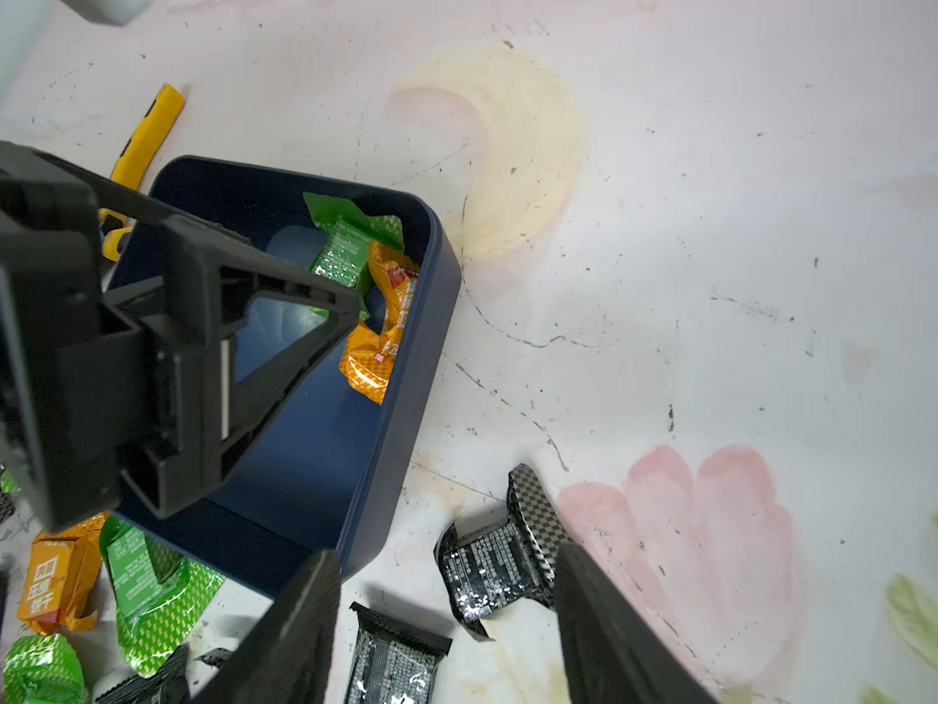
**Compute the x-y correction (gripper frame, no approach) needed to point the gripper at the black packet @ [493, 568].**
right 2.4 cm / down 8.8 cm

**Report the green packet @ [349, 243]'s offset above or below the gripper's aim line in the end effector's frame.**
up 3.2 cm

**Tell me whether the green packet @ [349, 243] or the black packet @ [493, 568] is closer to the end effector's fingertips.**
black packet

